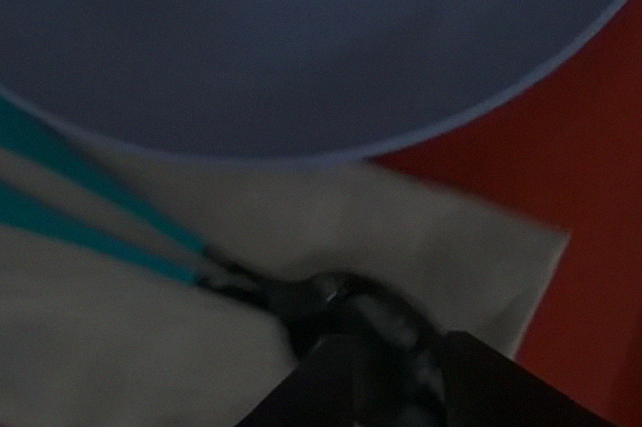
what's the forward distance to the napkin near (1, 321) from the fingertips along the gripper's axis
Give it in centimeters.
The napkin near (1, 321): 5.7 centimetres.
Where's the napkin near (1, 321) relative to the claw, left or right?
That's left.
